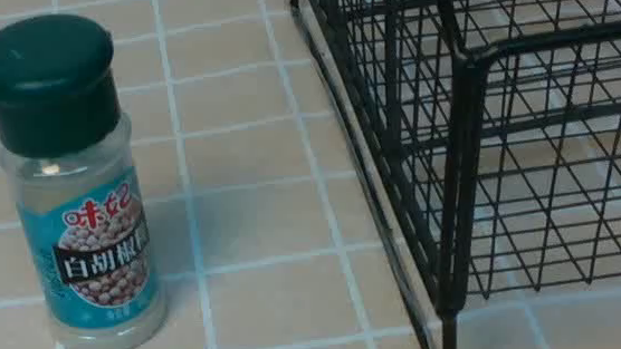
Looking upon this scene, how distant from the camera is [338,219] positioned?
350 millimetres

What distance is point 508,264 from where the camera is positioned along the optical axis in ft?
1.08

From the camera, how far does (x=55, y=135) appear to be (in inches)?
9.81

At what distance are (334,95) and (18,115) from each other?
0.582 ft

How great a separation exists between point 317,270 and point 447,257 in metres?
0.09

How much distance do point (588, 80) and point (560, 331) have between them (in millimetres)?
138

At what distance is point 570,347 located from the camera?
30.4 centimetres

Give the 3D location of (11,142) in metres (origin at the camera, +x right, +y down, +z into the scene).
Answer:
(-0.076, -0.008, 0.253)

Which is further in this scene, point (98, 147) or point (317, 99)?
point (317, 99)

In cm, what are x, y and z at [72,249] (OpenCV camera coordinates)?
(-6.5, 2.0, 27.2)

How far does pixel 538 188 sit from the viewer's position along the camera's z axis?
0.36 meters

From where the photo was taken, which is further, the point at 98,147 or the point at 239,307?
the point at 239,307

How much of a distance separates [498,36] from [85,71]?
0.23 metres

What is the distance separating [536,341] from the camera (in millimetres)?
305

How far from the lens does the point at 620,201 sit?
353mm

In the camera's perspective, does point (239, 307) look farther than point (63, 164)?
Yes

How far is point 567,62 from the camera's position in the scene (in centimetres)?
42.3

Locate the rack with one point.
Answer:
(605, 61)
